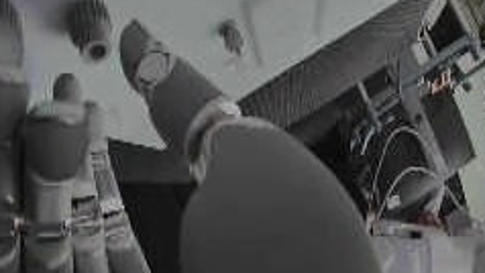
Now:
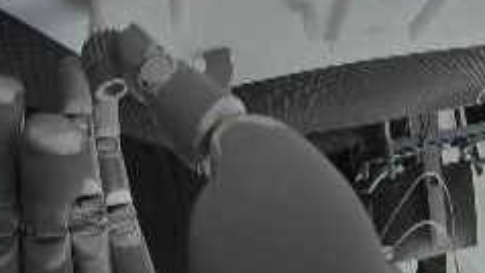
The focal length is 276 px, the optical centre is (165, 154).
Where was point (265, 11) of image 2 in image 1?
[212, 72]
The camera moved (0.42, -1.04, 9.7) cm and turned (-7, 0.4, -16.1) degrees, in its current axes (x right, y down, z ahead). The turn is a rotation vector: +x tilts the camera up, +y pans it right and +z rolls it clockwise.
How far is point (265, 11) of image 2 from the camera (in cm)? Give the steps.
In image 1: (212, 72)
Lens distortion: too large to triangulate
Estimated depth ~ 14.3 cm
